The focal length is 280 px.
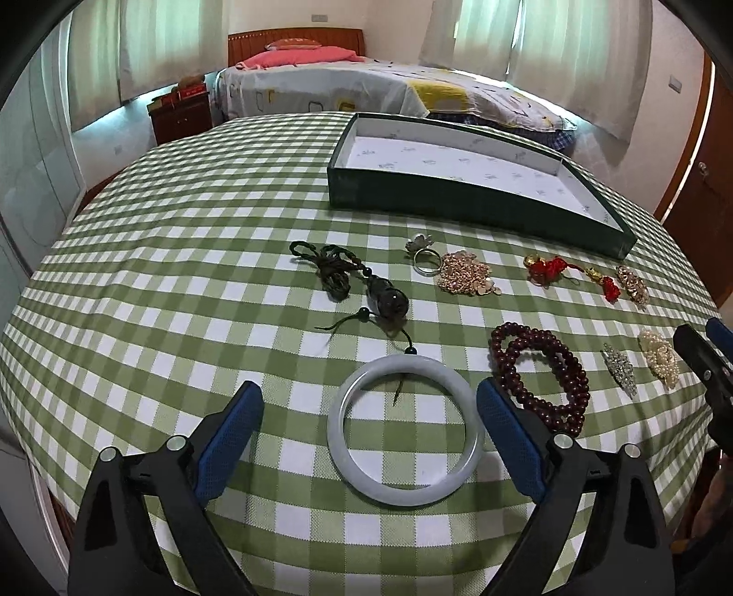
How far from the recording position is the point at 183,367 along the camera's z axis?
0.12m

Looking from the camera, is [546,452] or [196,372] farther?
[196,372]

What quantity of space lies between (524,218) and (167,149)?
561 millimetres

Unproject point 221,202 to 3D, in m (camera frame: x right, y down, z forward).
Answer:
(-0.140, -0.098, 0.223)

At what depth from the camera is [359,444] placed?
110 mm

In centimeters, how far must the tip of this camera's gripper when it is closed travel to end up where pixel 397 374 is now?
1.4

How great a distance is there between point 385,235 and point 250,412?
5.89 inches

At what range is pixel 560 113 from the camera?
3.709ft

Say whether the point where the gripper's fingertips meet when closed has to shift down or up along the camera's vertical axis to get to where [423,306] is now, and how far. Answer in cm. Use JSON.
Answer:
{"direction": "up", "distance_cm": 3.5}

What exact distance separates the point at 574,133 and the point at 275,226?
1.91 meters

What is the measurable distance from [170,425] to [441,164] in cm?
34.9

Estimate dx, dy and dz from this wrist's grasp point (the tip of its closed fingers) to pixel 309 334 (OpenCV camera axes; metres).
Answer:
(-0.031, -0.020, 0.013)

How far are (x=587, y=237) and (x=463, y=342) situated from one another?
19.6 centimetres

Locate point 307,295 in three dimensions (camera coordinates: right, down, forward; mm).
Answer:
(-36, -7, 161)

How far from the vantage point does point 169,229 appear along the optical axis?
7.72 inches

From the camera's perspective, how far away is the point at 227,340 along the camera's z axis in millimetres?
137

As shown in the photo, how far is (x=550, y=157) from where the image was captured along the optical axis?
1.079 feet

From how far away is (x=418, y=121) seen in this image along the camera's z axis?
325 mm

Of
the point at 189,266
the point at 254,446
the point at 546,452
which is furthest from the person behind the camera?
the point at 189,266

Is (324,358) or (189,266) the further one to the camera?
(189,266)

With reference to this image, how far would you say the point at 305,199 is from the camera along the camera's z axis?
0.745ft

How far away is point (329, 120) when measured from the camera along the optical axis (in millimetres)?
402

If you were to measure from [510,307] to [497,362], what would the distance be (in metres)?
0.05

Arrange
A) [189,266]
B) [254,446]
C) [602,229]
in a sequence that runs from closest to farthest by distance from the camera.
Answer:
[254,446]
[189,266]
[602,229]

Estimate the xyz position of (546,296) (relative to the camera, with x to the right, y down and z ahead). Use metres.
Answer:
(0.128, -0.007, 0.175)

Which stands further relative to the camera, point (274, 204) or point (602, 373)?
point (274, 204)

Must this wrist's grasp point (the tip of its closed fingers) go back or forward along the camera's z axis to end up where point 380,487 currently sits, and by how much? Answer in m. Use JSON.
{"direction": "back", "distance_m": 0.037}
